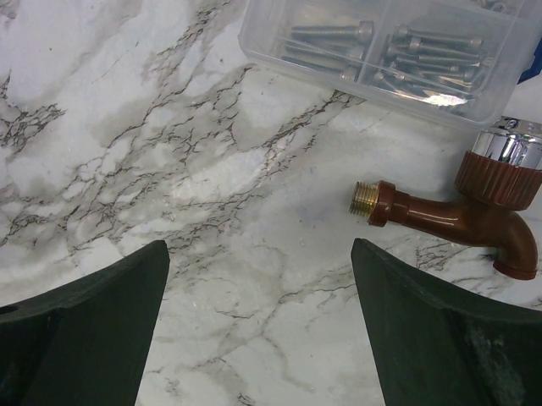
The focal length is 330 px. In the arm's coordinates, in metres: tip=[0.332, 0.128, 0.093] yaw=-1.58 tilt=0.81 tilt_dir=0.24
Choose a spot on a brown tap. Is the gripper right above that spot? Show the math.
Brown tap: pixel (500, 175)
Where the gripper would land: (293, 222)
Error right in the image ≈ 0.110 m
Error up in the image ≈ 0.031 m
Image right, in the arm's axes = (cos(yaw), sin(yaw)) = (cos(-1.58), sin(-1.58)) = (-0.009, -1.000)
Image up, in the arm's axes = (-sin(yaw), cos(yaw)) = (1.000, -0.009)
Move = error right × image right + error up × image up = 0.110 × (-0.009, -1.000) + 0.031 × (1.000, -0.009) = (0.030, -0.110) m
New position = tip + move = (0.332, 0.128) + (0.030, -0.110) = (0.362, 0.018) m
Distance to move = √(0.030² + (-0.110)²) = 0.114 m
Lined up (within 0.02 m)? 0.114 ≥ 0.02, so no
